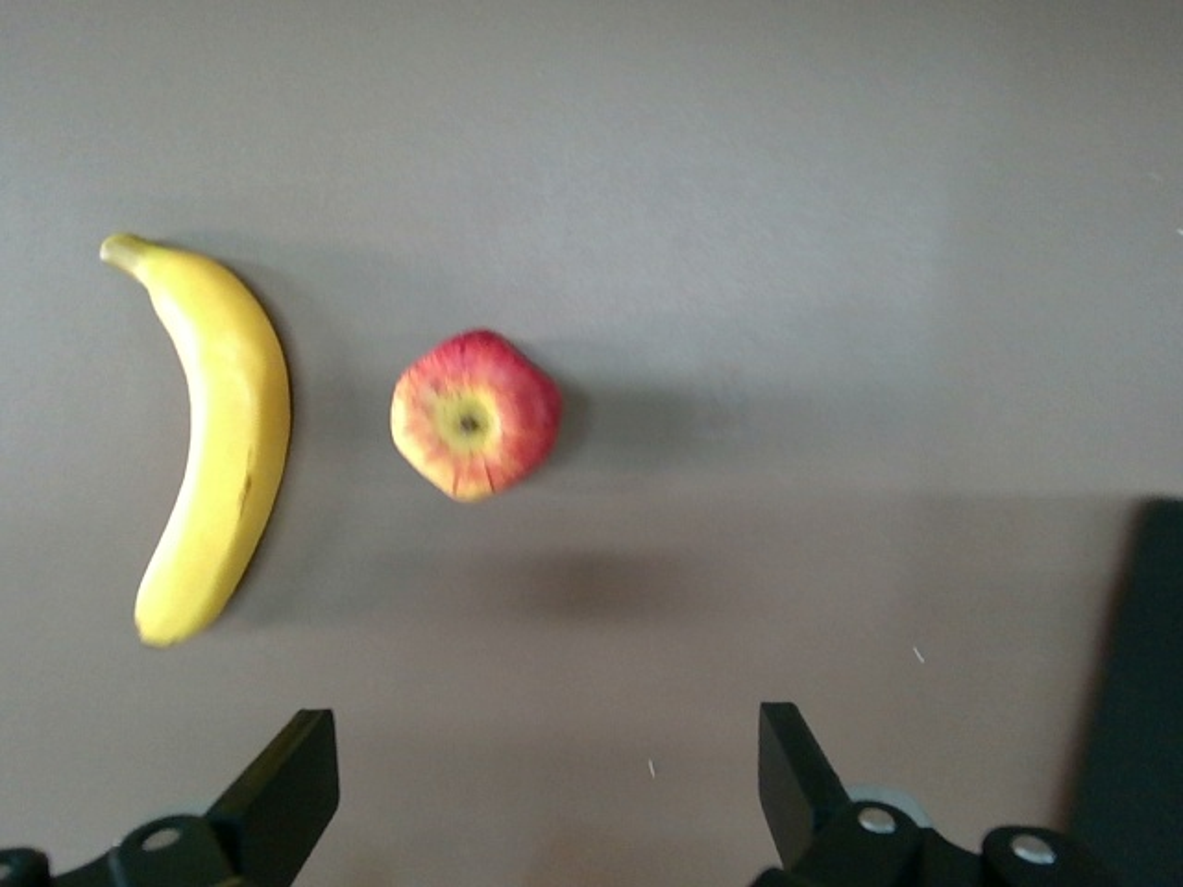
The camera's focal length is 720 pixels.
1. Teleop here, how wide is the red apple so I can set the jaws (cm)? Roughly is fine.
~6 centimetres
